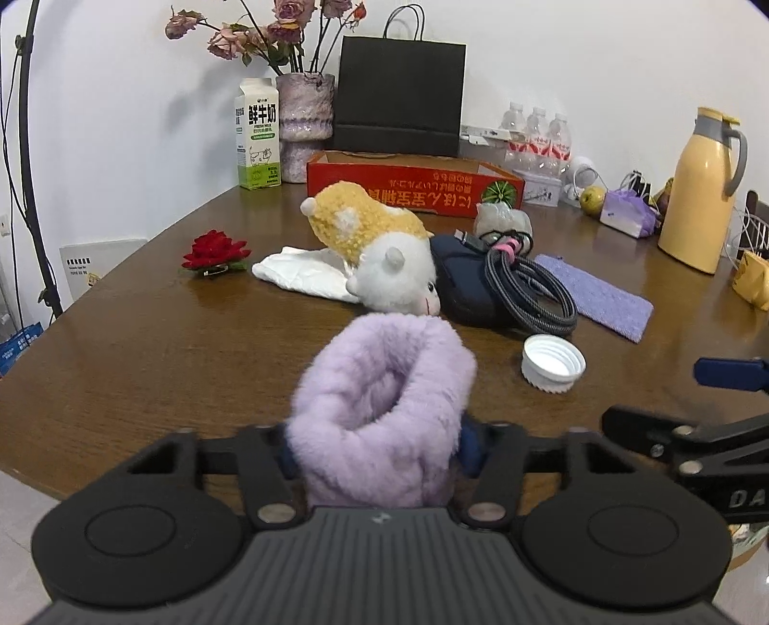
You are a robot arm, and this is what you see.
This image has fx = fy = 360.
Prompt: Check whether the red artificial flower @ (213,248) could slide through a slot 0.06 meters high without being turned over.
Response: yep

